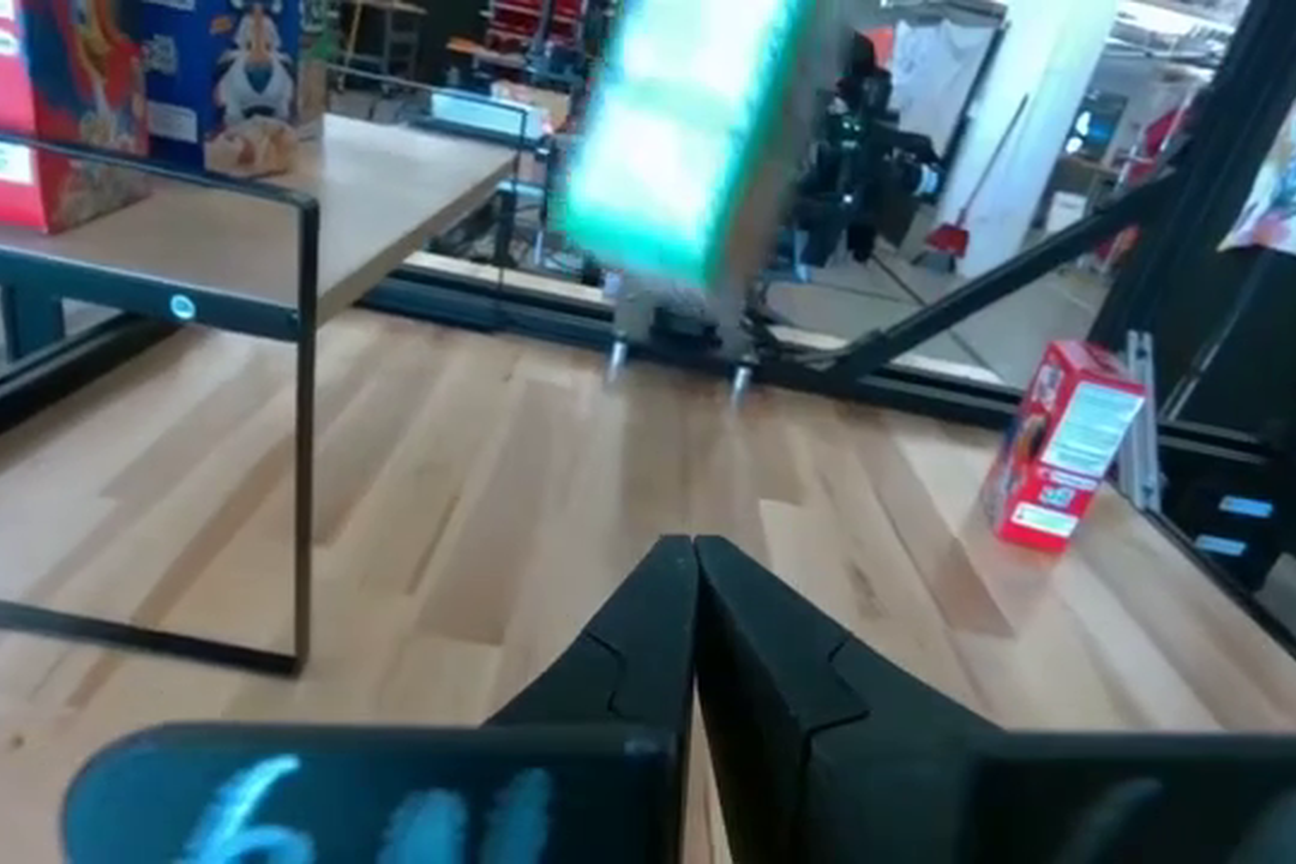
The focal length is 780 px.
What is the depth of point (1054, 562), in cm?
50.2
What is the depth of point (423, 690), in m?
0.305
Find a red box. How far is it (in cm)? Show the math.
Position in the image: (1081, 409)
Endpoints: (1013, 540), (1106, 353)
Apparent size = √((1106 - 1013)² + (540 - 353)²) = 209 px
Actual size ≈ 13.1 cm
Depth = focal length × actual size / apparent size = 780 × 13.1 / 209 = 48.9 cm
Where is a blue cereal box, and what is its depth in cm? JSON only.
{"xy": [231, 49], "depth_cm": 32.2}
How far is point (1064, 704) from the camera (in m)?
0.375
